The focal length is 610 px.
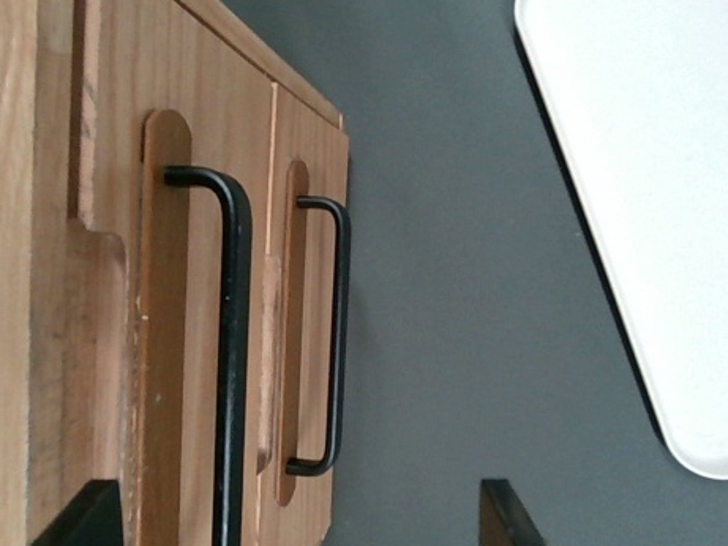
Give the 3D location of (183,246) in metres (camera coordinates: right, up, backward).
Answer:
(-0.071, 0.010, -0.236)

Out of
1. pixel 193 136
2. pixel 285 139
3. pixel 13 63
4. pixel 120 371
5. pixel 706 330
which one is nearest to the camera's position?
pixel 13 63

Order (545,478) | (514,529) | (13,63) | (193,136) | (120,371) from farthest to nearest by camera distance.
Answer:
(545,478) > (193,136) > (120,371) > (13,63) > (514,529)

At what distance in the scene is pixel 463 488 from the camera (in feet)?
1.564

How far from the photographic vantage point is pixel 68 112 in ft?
0.591

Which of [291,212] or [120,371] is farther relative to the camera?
[291,212]

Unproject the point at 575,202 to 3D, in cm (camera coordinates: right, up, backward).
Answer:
(15.4, 5.1, -45.2)

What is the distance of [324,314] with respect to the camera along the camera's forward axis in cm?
42.8

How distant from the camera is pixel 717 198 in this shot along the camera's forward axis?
429mm

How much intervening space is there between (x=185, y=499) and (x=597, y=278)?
33.1cm

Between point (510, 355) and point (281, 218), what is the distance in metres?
0.218

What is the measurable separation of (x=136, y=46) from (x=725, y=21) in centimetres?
40.1

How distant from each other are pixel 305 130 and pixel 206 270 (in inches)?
6.28

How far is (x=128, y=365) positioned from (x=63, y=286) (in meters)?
0.041

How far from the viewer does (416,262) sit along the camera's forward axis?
18.93 inches

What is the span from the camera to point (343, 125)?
0.486 meters

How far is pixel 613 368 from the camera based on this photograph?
0.448m

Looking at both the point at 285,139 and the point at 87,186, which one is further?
the point at 285,139

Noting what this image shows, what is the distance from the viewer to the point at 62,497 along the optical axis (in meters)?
0.183

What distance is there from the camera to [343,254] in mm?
367

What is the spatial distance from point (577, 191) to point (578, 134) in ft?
0.134

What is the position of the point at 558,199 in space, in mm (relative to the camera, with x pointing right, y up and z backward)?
(142, 54, -454)

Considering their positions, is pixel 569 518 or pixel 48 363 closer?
pixel 48 363
